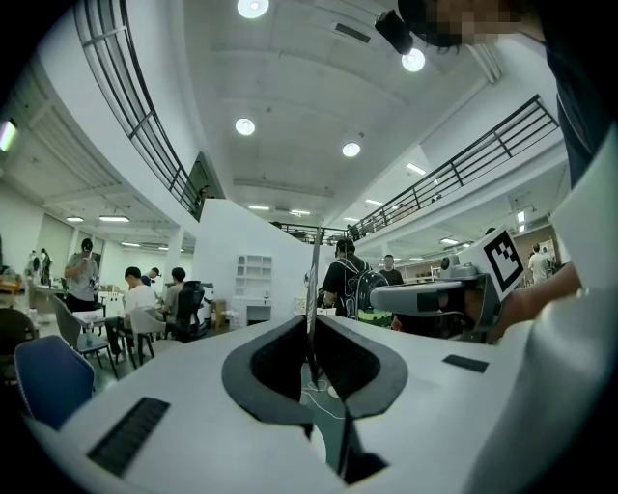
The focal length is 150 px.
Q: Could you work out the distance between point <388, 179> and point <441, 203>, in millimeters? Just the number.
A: 4634
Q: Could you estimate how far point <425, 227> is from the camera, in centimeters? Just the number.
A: 359.0
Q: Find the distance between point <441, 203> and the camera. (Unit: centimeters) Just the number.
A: 299.3
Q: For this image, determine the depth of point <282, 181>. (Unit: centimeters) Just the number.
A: 784.4
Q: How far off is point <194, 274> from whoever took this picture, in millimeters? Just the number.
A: 3818
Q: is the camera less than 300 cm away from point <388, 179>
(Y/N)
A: N.
